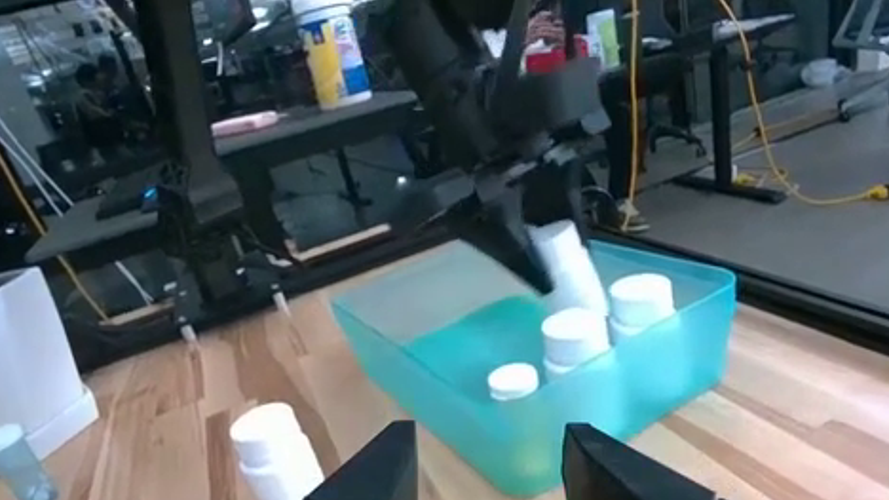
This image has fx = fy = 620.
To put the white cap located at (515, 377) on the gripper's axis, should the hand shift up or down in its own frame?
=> Down.
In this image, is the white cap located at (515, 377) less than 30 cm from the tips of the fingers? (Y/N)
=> Y.
